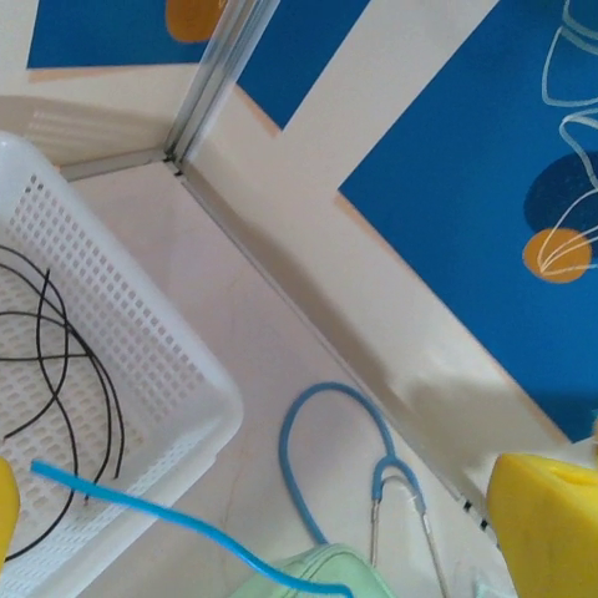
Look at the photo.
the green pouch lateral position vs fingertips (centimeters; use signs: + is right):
+6.7
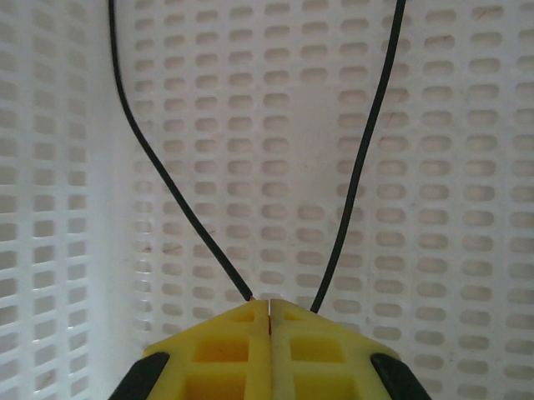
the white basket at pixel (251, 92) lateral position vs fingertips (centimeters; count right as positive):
-0.8
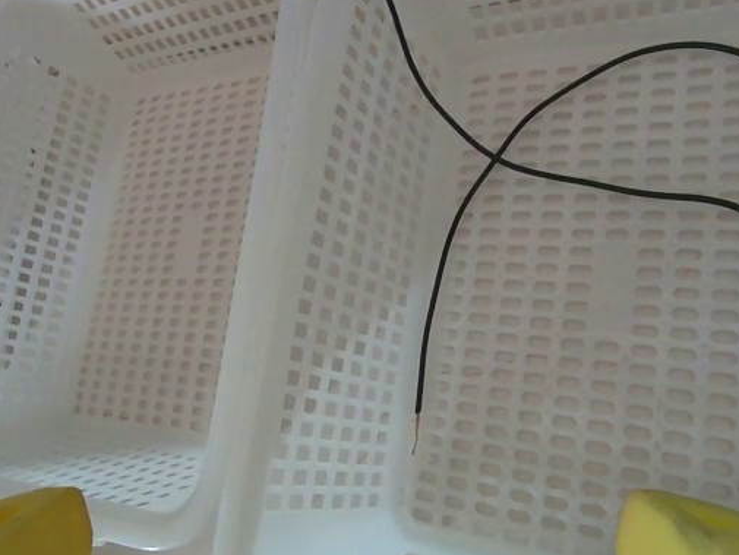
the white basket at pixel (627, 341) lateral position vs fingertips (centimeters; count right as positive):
+13.0
